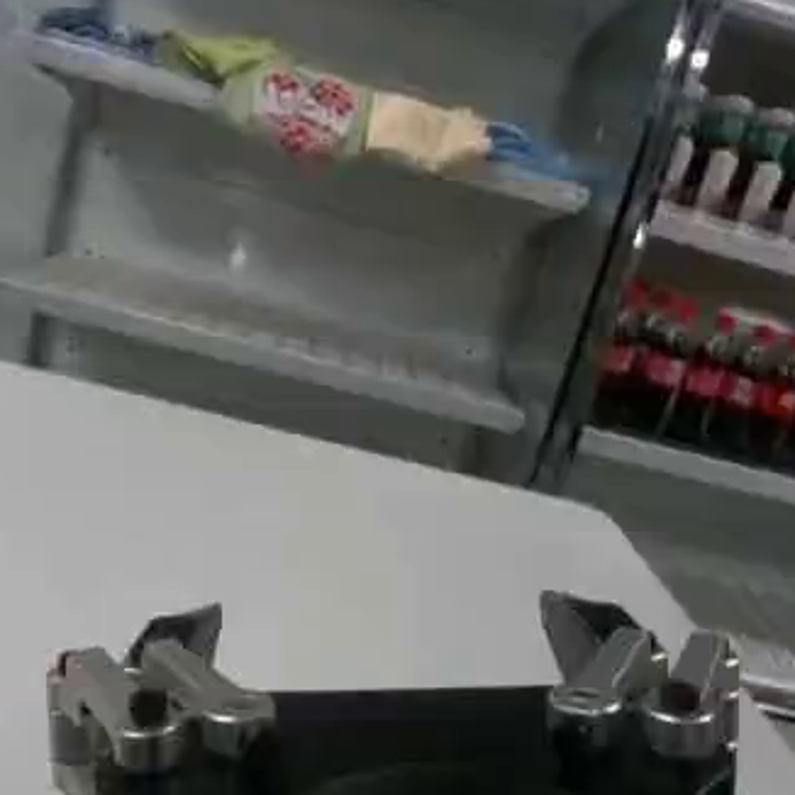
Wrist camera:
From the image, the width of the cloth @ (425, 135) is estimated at 10 cm.
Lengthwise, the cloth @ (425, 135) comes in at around 18 cm.
